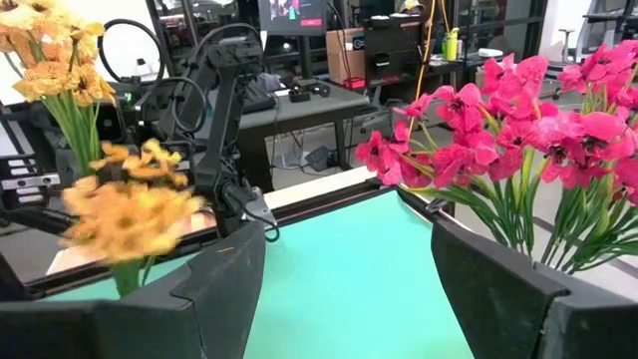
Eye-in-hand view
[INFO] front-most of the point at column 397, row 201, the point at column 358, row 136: point at column 397, row 201
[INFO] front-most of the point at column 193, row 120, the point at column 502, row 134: point at column 502, row 134
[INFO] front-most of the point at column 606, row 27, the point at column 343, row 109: point at column 343, row 109
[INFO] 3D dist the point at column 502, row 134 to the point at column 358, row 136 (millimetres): 3274
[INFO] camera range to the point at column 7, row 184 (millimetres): 309
